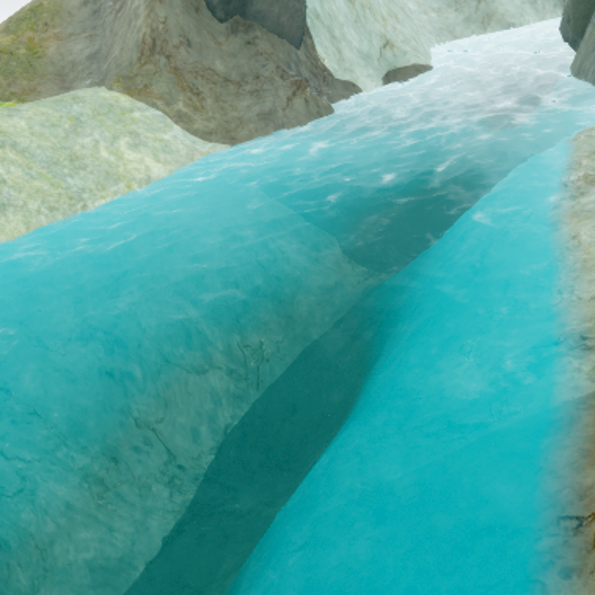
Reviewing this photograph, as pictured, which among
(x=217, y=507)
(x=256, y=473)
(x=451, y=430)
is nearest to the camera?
(x=451, y=430)

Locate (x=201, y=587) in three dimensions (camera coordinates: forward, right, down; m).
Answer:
(10.84, -2.07, 6.04)

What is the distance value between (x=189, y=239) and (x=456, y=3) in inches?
1682

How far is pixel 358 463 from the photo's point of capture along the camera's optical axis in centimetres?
749

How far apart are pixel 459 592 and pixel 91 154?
17.7m

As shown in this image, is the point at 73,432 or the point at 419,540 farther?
the point at 73,432

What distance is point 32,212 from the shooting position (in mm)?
15318

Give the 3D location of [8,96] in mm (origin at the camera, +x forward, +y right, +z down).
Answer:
(23210, -14527, -10096)

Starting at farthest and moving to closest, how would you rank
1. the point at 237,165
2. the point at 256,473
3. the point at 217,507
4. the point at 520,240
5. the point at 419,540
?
1. the point at 237,165
2. the point at 256,473
3. the point at 217,507
4. the point at 520,240
5. the point at 419,540

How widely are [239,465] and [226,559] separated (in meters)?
3.66

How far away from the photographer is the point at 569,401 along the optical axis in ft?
20.3

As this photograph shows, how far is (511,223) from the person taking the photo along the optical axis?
11.2 meters

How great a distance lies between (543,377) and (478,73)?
43439mm

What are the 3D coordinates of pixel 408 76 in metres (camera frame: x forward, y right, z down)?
(29.08, 6.34, -12.92)

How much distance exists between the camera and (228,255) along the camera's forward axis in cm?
1696

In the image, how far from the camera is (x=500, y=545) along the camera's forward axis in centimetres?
517

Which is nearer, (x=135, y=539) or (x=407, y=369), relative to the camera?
(x=407, y=369)

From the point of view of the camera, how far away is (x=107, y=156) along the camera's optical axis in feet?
59.4

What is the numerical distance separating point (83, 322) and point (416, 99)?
22.7 meters

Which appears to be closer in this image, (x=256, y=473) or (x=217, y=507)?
(x=217, y=507)

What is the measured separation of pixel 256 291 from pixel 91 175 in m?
7.30

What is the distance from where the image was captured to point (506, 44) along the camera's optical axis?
43.9 metres

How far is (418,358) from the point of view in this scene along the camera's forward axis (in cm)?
883
